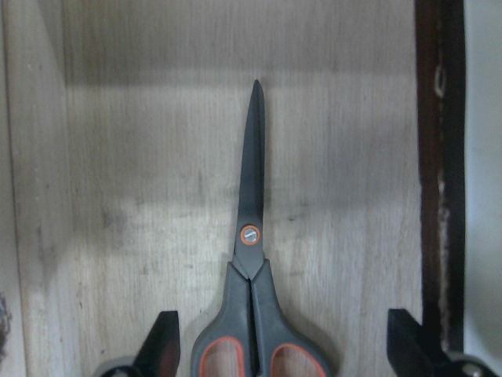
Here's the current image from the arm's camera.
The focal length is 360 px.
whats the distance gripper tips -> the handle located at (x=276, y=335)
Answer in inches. 1.6 in.
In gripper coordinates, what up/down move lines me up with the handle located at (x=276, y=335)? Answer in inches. 1.0 in down.
